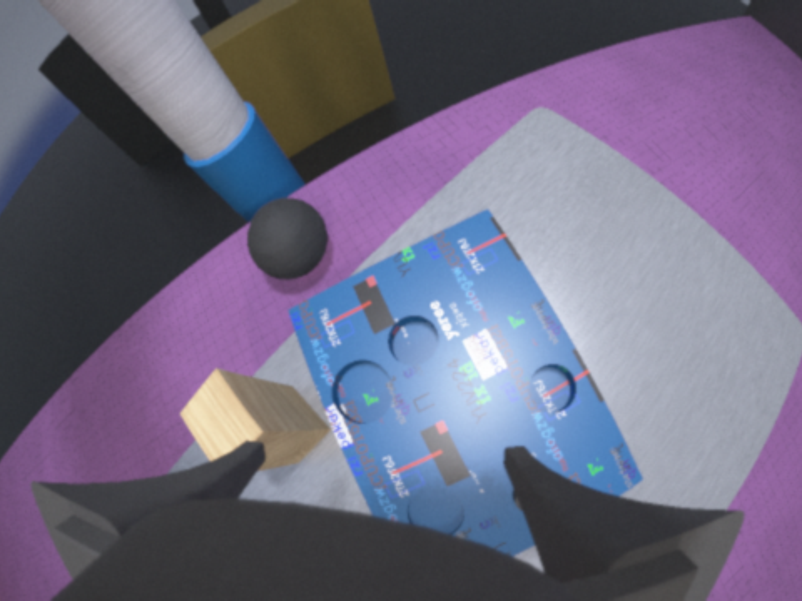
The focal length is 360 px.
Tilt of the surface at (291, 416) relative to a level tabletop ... 90 degrees
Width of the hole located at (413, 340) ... 3 centimeters
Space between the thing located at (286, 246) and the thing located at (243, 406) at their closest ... 7 centimeters
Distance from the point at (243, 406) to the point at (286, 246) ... 10 centimeters
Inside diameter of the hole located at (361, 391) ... 4 centimeters
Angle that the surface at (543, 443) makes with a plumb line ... 90 degrees
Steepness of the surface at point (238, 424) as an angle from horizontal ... 0 degrees
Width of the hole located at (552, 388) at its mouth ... 3 centimeters
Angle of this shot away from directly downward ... 21 degrees
